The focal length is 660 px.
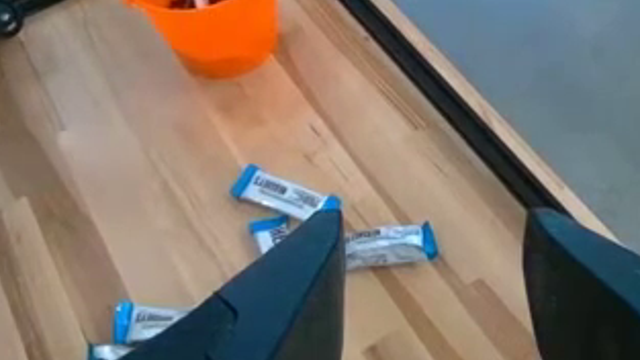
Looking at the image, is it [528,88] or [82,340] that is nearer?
[82,340]

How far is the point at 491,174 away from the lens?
0.589 metres

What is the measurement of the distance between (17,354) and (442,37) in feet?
4.722

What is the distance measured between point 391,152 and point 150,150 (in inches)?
9.04

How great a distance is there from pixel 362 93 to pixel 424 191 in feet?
0.406

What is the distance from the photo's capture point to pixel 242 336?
67 millimetres

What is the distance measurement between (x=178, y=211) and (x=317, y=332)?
54.3cm

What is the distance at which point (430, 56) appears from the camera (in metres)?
0.653

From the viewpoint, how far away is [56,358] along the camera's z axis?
560 mm

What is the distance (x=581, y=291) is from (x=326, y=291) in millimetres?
32

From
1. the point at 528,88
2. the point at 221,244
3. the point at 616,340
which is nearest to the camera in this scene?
the point at 616,340

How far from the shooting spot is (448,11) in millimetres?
1820

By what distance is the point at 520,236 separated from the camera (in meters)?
0.558

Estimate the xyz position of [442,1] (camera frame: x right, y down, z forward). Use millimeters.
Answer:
(353, -512, 1840)

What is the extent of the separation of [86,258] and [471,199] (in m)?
0.338

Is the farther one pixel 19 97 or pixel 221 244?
pixel 19 97

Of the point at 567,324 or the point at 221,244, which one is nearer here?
the point at 567,324

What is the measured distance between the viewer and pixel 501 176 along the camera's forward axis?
1.910 feet

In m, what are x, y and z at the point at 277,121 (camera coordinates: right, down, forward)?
(-0.040, -0.057, 0.647)

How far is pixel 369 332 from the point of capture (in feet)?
1.765

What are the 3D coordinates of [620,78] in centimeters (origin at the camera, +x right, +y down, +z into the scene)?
(78.0, -26.1, 163.7)

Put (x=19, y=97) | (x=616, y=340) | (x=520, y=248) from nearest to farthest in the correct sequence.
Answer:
(x=616, y=340) → (x=520, y=248) → (x=19, y=97)

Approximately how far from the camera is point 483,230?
0.565m
